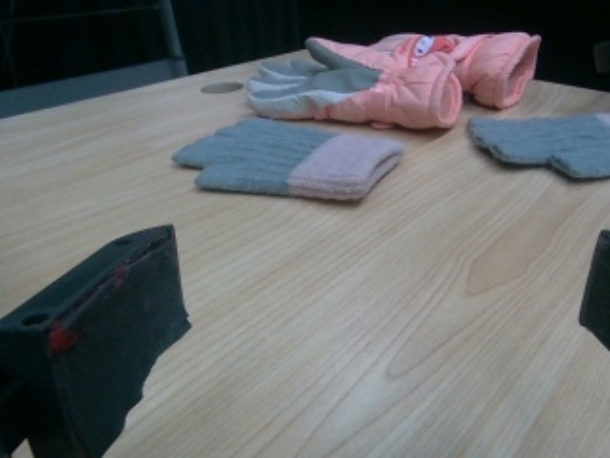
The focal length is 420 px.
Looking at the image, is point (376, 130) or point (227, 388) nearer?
point (227, 388)

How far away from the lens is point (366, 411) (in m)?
0.141

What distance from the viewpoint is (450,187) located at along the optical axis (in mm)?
266

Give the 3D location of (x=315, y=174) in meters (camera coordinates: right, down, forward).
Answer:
(0.007, -0.034, 0.262)

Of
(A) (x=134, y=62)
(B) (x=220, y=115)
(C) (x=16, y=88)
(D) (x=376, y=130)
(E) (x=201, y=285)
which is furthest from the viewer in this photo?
(A) (x=134, y=62)

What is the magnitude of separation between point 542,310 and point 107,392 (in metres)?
0.169

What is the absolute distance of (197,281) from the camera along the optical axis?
20.7 centimetres

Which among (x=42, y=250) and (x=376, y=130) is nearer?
(x=42, y=250)

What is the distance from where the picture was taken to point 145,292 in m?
0.082

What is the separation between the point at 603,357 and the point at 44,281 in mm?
253

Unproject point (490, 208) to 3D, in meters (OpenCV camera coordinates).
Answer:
(0.113, -0.012, 0.242)

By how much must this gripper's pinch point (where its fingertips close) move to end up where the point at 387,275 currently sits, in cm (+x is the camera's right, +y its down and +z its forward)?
(2.0, 1.5, 8.7)

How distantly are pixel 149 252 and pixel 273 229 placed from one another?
15.6 cm

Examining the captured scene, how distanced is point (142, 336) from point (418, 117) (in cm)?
29.5

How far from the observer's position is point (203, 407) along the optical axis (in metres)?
0.149

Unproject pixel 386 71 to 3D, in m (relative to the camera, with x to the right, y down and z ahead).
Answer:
(0.072, -0.138, 0.358)

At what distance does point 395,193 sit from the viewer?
264 mm

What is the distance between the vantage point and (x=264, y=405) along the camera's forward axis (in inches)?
5.79

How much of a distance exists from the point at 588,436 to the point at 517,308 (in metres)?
0.058

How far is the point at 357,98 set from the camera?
1.131 feet

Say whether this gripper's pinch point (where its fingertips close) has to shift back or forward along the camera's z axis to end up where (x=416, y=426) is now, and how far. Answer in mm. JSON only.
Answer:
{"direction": "forward", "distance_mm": 22}

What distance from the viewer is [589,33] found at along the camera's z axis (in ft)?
1.734

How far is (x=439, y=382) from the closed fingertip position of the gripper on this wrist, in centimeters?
6.7

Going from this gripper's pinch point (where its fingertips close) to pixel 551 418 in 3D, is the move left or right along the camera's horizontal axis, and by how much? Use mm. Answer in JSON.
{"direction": "right", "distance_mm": 63}

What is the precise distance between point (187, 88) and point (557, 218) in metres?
0.429

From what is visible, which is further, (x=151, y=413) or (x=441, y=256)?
(x=441, y=256)

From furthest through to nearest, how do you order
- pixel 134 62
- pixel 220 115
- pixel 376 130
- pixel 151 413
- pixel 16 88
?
pixel 134 62, pixel 16 88, pixel 220 115, pixel 376 130, pixel 151 413
